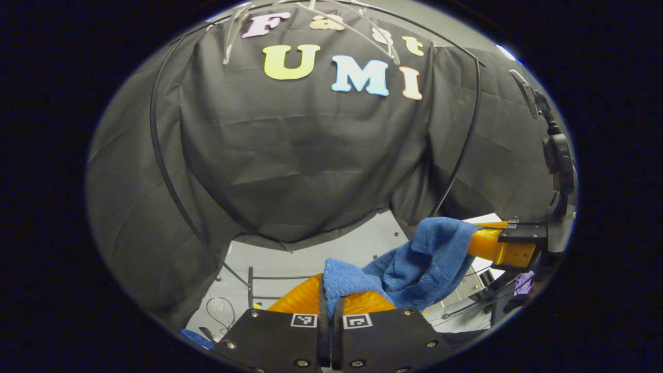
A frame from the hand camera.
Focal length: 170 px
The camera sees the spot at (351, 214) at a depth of 120.7 centimetres.
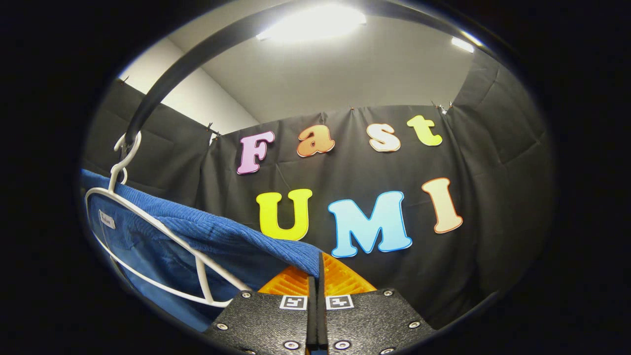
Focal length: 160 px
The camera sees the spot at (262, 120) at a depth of 270.1 centimetres.
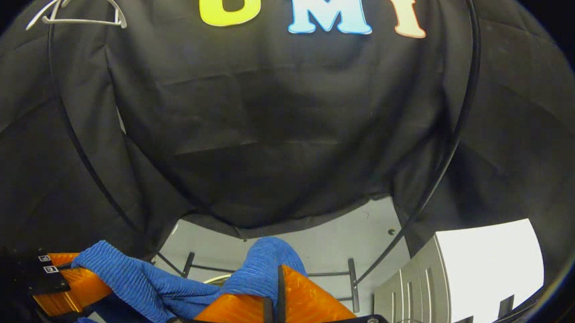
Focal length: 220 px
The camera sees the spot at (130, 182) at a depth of 85.0 centimetres.
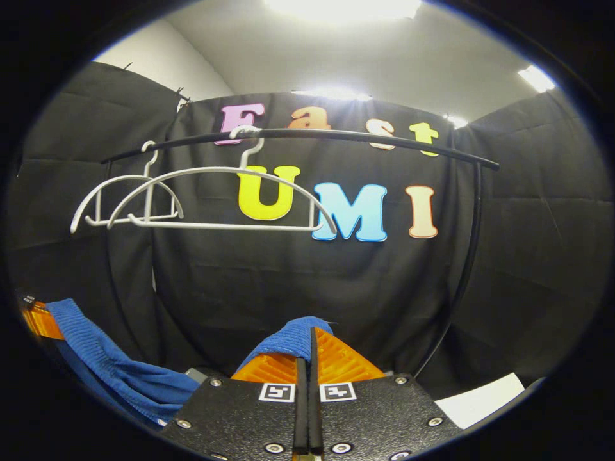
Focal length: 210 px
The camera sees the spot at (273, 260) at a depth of 97.1 centimetres.
